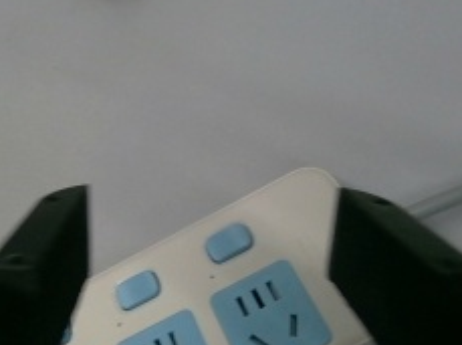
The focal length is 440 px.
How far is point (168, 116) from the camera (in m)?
0.248
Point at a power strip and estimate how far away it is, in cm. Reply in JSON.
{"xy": [212, 319], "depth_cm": 16.4}
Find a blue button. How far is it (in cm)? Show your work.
Pixel: (231, 241)
Edges: (207, 253), (249, 232)
Apparent size = sqrt((249 - 207)**2 + (253 - 232)**2) = 47 px
Actual size ~ 1.8 cm
Depth = focal length * actual size / apparent size = 440 * 1.8 / 47 = 16.9 cm
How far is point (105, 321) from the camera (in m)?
0.177
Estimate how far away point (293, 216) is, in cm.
17.2
